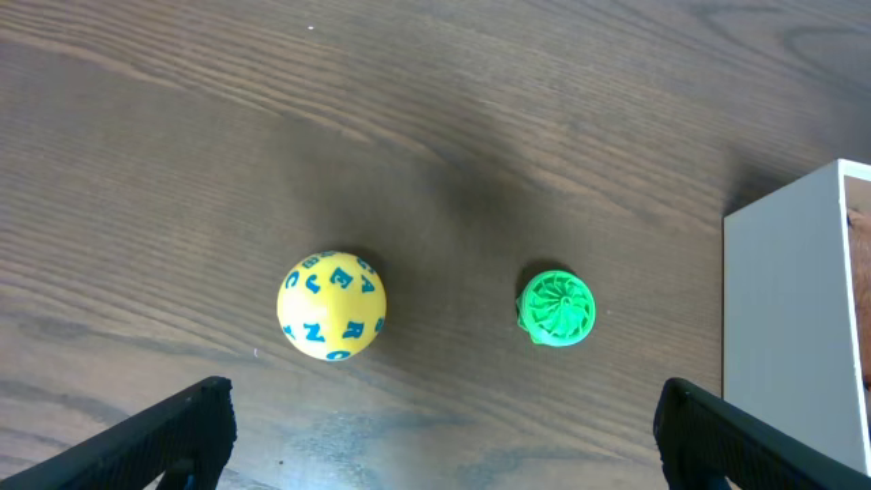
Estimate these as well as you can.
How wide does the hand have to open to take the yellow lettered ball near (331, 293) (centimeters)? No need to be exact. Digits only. 6
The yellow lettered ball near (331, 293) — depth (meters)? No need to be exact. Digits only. 0.25
